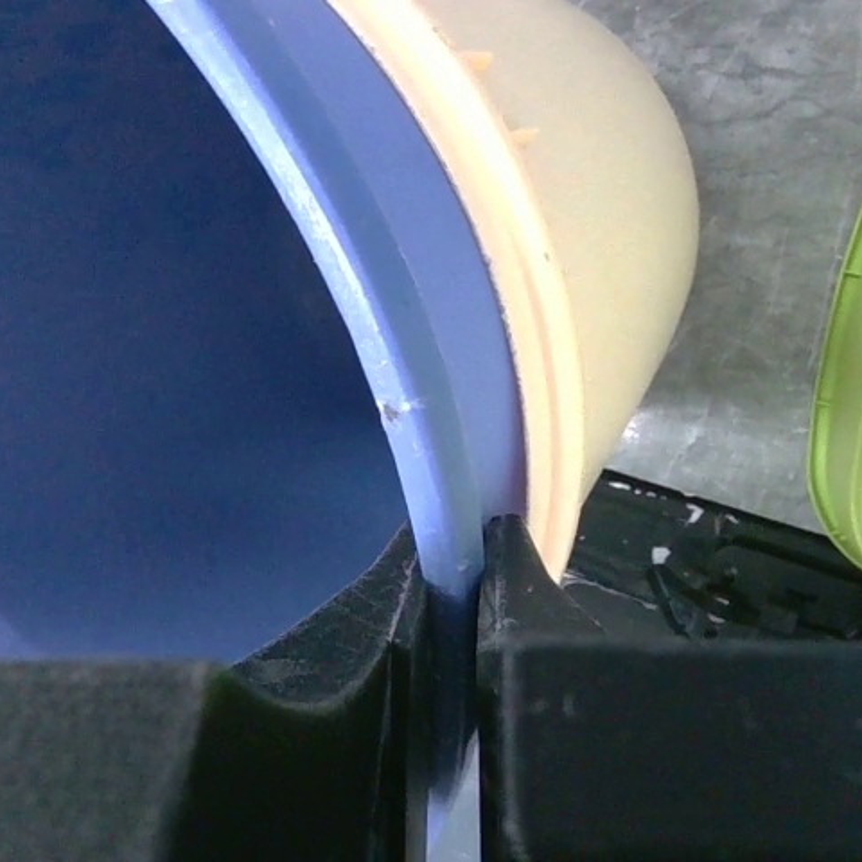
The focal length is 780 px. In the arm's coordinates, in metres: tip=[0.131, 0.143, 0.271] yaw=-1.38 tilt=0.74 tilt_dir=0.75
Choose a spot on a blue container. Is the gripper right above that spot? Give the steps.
Blue container: pixel (117, 358)
Going straight down, the gripper lands at: (725, 338)
Error right in the picture: about -0.153 m
Error up in the picture: about 0.013 m (measured parallel to the ground, though from here the point appears below the landing spot)
Picture right, in the arm's axes = (cos(yaw), sin(yaw)) = (cos(-1.38), sin(-1.38)) = (0.190, -0.982)
Picture up, in the arm's axes = (-sin(yaw), cos(yaw)) = (0.982, 0.190)
Move = error right * picture right + error up * picture up = -0.153 * (0.190, -0.982) + 0.013 * (0.982, 0.190) = (-0.016, 0.153) m
Goal = tip + move = (0.131, 0.143) + (-0.016, 0.153) = (0.115, 0.296) m
Distance to move = sqrt((-0.016)^2 + 0.153^2) = 0.154 m
Lined up (within 0.02 m)? 0.154 >= 0.02, so no
